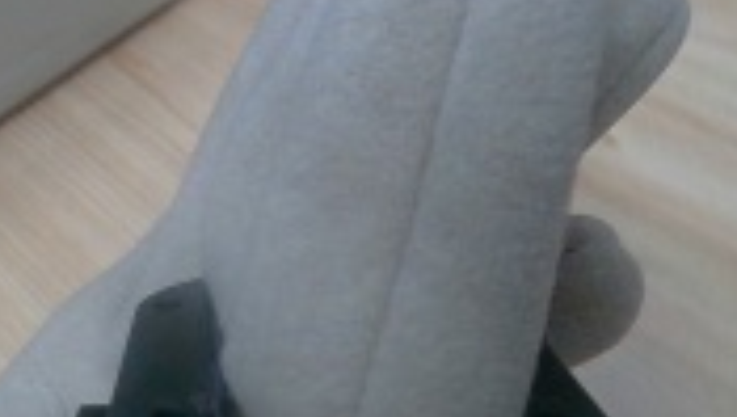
Report the point-to-point distance between point column 456, row 10 and point column 473, row 402. Use inches.

Approx. 1.3 inches

Depth reading at point column 423, row 309 (inches)?

Approx. 3.0 inches

Is point column 86, row 86 less than 7 inches away from where the picture was taken?

Nope

